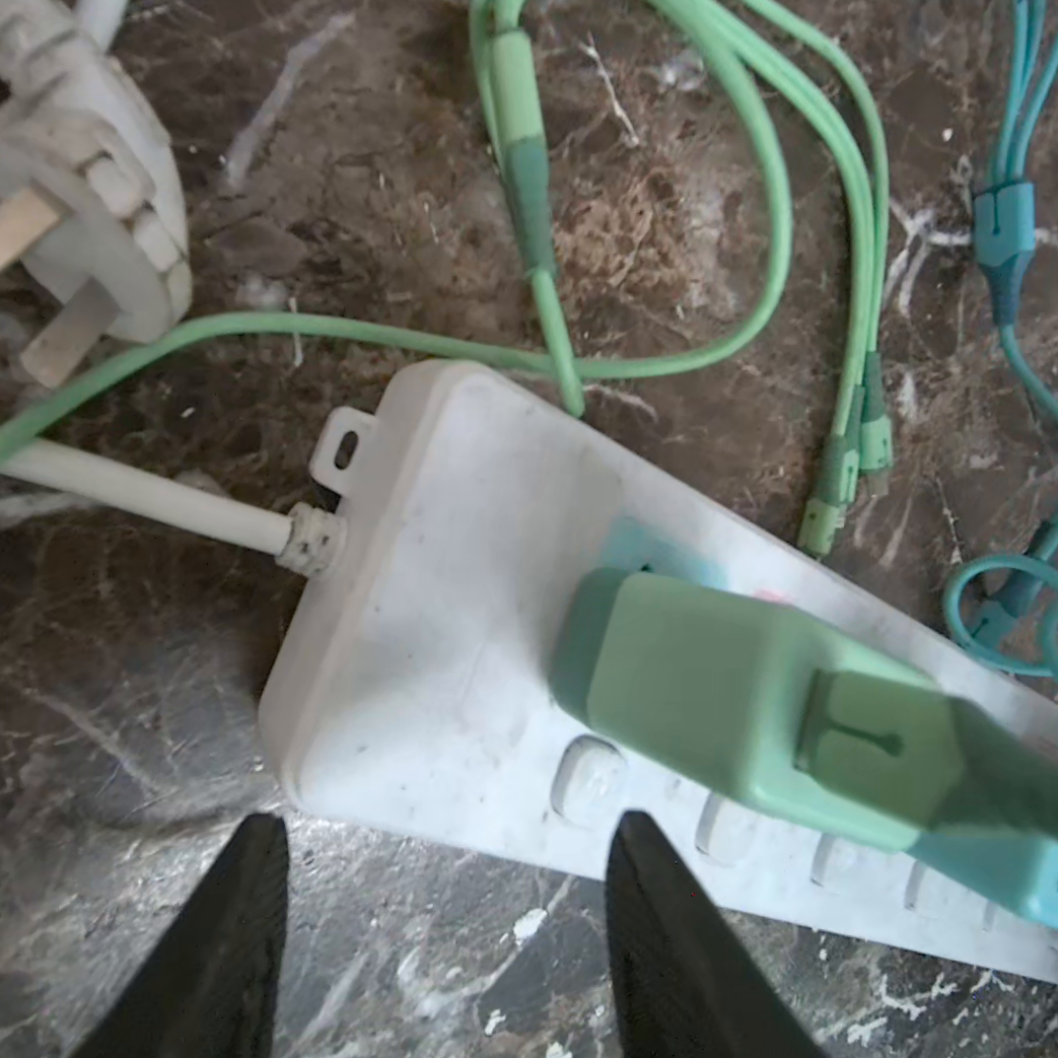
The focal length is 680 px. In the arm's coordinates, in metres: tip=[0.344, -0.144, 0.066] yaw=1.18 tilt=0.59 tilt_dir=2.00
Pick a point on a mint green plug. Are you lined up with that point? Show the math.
Mint green plug: pixel (688, 665)
Spot straight below the gripper: (389, 770)
Gap right in the picture ≈ 0.040 m
Gap up in the picture ≈ 0.020 m
Picture right, in the arm's axes = (cos(yaw), sin(yaw)) = (cos(1.18), sin(1.18)) = (0.381, 0.925)
Picture up, in the arm's axes = (-sin(yaw), cos(yaw)) = (-0.925, 0.381)
Move = gap right · picture right + gap up · picture up = 0.040 · (0.381, 0.925) + 0.020 · (-0.925, 0.381) = (-0.003, 0.045) m
Target = tip + move = (0.344, -0.144) + (-0.003, 0.045) = (0.341, -0.099) m
Length of the move = √((-0.003)² + 0.045²) = 0.045 m
Lined up (within 0.02 m)? 0.045 ≥ 0.02, so no
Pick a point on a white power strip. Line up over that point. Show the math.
White power strip: pixel (417, 729)
Spot straight below the gripper: (389, 770)
Gap right in the picture ≈ 0.005 m
Gap up in the picture ≈ 0.005 m
Picture right, in the arm's axes = (cos(yaw), sin(yaw)) = (cos(1.18), sin(1.18)) = (0.381, 0.925)
Picture up, in the arm's axes = (-sin(yaw), cos(yaw)) = (-0.925, 0.381)
Move = gap right · picture right + gap up · picture up = 0.005 · (0.381, 0.925) + 0.005 · (-0.925, 0.381) = (-0.003, 0.007) m
Target = tip + move = (0.344, -0.144) + (-0.003, 0.007) = (0.341, -0.137) m
Length of the move = √((-0.003)² + 0.007²) = 0.008 m
Lined up before the move (within 0.02 m)? 0.008 < 0.02, so yes
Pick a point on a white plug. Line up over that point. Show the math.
White plug: pixel (79, 184)
Spot straight below the gripper: (389, 770)
Gap right in the picture ≈ -0.044 m
Gap up in the picture ≈ 0.087 m
Picture right, in the arm's axes = (cos(yaw), sin(yaw)) = (cos(1.18), sin(1.18)) = (0.381, 0.925)
Picture up, in the arm's axes = (-sin(yaw), cos(yaw)) = (-0.925, 0.381)
Move = gap right · picture right + gap up · picture up = -0.044 · (0.381, 0.925) + 0.087 · (-0.925, 0.381) = (-0.097, -0.008) m
Target = tip + move = (0.344, -0.144) + (-0.097, -0.008) = (0.247, -0.152) m
Length of the move = √((-0.097)² + (-0.008)²) = 0.097 m
Lined up before the move (within 0.02 m)? 0.097 ≥ 0.02, so no
